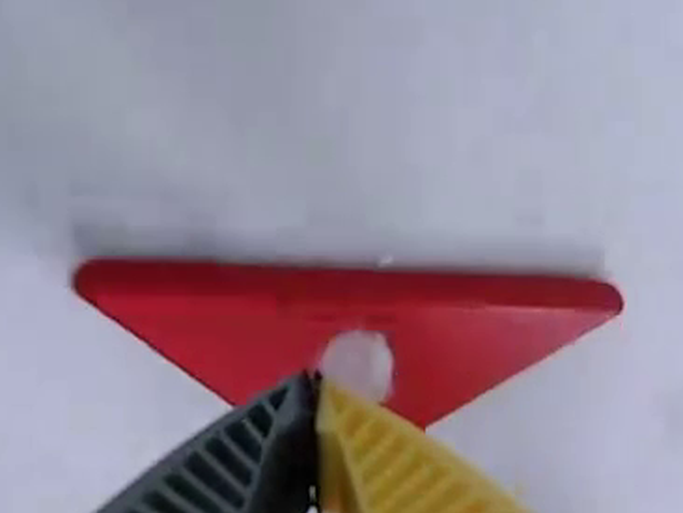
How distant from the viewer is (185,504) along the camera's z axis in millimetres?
97

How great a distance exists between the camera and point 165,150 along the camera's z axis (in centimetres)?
13.3

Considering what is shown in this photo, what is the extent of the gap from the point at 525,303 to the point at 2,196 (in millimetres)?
90

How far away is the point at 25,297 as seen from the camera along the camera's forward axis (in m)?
0.15

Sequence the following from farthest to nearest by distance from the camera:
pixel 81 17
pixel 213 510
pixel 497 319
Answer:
pixel 497 319
pixel 81 17
pixel 213 510

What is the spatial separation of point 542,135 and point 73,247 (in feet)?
0.26

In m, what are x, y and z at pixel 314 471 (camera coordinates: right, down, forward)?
(-0.004, 0.030, 0.119)

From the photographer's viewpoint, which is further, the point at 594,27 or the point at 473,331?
the point at 473,331

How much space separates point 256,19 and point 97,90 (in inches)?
1.04

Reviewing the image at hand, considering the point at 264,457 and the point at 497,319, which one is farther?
the point at 497,319

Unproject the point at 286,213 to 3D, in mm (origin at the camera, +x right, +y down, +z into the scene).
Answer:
(-9, -7, 141)

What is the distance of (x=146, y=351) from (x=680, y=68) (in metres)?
0.10

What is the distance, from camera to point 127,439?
0.17 meters

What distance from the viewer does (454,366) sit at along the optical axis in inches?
6.29

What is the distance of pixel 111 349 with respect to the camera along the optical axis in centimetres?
15.6

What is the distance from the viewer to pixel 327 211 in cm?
14.1

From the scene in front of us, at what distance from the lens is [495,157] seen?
0.448 ft

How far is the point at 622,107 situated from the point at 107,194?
0.08m

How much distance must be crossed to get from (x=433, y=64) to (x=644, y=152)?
39 mm

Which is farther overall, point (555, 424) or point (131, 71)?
point (555, 424)

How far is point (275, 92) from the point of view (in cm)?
12.9

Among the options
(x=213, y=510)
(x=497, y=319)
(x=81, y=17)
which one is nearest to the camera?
(x=213, y=510)

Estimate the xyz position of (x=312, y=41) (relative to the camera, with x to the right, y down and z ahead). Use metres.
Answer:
(-0.004, -0.032, 0.125)
